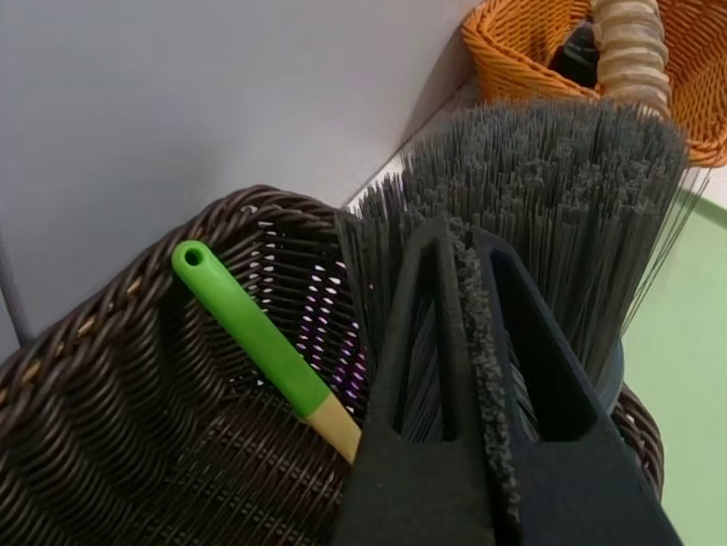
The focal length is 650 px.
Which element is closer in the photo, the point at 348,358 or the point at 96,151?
the point at 96,151

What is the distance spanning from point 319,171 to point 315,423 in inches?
6.33

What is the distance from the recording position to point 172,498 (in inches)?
11.20

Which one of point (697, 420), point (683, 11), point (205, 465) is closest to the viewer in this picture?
point (205, 465)

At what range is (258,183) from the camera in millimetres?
303

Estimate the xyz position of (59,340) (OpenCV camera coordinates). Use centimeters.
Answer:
(-9.7, 2.2, 21.5)

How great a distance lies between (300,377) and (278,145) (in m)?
0.12

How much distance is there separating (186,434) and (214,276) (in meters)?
0.10

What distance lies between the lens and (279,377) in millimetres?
241

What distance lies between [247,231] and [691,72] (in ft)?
1.64

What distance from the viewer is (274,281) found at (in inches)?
11.32

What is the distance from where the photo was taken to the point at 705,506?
1.089 feet

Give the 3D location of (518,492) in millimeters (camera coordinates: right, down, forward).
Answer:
(17, 24, 70)

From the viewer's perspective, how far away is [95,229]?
0.705ft

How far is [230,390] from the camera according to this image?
1.036 feet

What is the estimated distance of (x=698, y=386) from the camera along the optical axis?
383mm

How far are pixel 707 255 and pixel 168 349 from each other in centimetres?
39.1

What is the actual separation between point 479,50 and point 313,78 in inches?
6.66

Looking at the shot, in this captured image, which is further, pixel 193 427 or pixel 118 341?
pixel 193 427

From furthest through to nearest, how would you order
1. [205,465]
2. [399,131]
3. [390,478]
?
1. [399,131]
2. [205,465]
3. [390,478]

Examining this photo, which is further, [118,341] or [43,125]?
[118,341]

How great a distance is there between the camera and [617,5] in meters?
0.48

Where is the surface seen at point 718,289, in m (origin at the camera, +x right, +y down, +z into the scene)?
(0.251, 0.011, 0.441)
